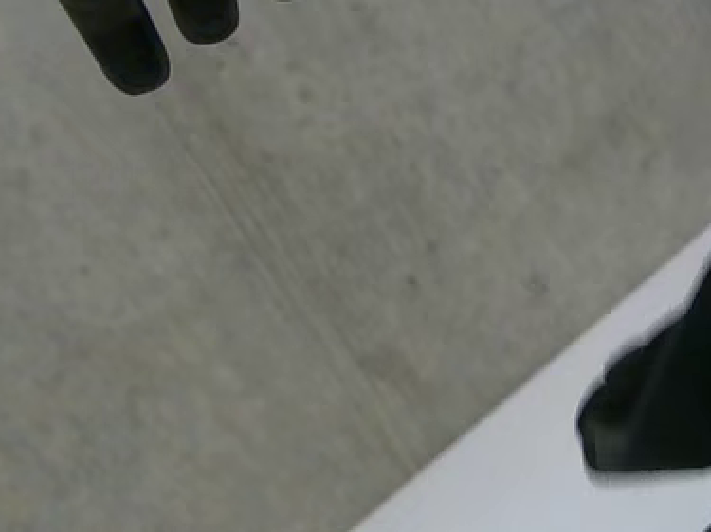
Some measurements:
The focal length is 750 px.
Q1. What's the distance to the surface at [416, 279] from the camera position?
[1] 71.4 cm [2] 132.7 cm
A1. [1]

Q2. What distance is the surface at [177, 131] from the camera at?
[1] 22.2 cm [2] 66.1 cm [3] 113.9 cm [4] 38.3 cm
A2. [2]

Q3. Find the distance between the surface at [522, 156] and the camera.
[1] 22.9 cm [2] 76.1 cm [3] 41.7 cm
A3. [2]

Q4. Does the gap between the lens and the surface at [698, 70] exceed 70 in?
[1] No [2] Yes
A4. [1]

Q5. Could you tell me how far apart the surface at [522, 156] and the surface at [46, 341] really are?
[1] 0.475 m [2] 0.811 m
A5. [1]

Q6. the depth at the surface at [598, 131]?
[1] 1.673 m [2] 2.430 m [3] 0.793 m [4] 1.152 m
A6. [3]

